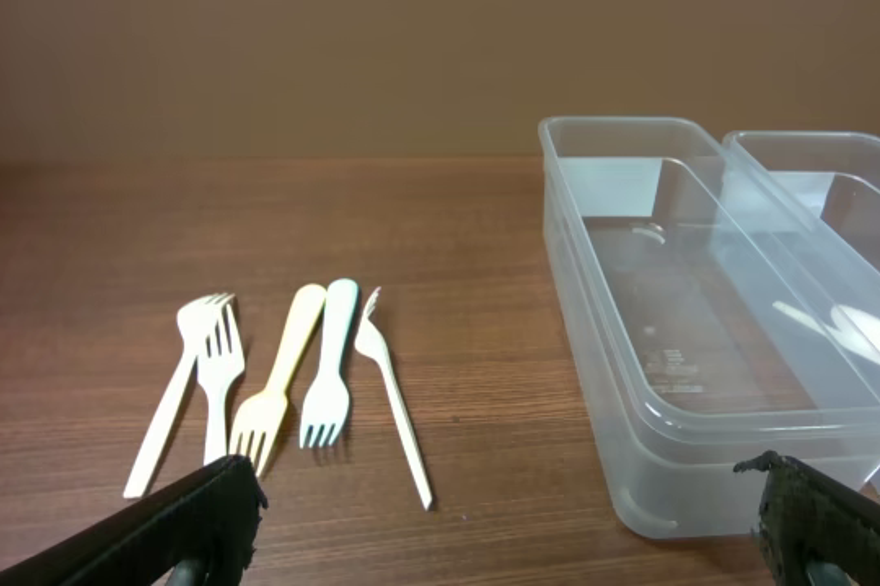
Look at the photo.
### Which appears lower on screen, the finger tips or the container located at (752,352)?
the finger tips

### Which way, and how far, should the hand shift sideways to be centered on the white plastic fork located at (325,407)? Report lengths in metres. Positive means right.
-0.106

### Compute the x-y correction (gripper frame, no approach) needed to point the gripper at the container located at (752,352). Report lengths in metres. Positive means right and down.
(+0.162, +0.121)

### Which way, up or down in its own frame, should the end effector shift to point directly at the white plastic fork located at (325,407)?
down

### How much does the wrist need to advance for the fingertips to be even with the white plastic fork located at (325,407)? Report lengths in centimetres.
16.9

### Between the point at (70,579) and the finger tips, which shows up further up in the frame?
the finger tips

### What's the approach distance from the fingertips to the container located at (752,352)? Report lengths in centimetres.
23.4

